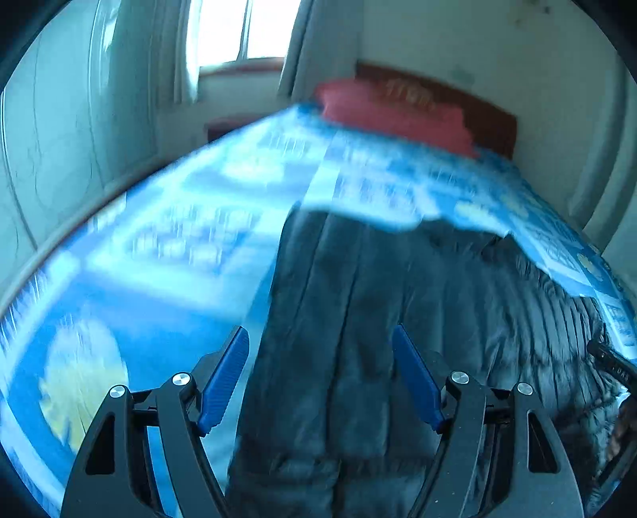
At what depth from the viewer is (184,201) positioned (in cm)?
34.7

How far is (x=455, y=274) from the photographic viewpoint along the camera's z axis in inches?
10.20

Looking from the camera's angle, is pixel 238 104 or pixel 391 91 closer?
pixel 391 91

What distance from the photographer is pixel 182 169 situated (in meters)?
0.45

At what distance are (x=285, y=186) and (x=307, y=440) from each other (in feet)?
1.29

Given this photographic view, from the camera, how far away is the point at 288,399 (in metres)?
0.14

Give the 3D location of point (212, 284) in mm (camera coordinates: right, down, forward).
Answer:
(-110, 18, 228)

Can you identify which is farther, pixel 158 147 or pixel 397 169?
pixel 158 147

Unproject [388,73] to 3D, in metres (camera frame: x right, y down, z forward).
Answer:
(0.406, -1.176, 1.106)

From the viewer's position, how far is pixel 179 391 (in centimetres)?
6.1

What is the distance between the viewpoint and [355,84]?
3.474 ft

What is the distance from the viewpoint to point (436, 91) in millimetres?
1098

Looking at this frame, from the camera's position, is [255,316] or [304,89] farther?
[304,89]

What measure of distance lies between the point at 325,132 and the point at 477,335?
843mm

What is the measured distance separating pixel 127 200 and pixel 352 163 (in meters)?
0.51

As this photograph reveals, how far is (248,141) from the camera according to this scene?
24.75 inches

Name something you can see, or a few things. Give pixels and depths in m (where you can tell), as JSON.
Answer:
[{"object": "black quilted jacket", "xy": [372, 338], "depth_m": 0.188}, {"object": "bright window", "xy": [238, 31]}]

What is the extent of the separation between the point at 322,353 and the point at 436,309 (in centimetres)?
12.3
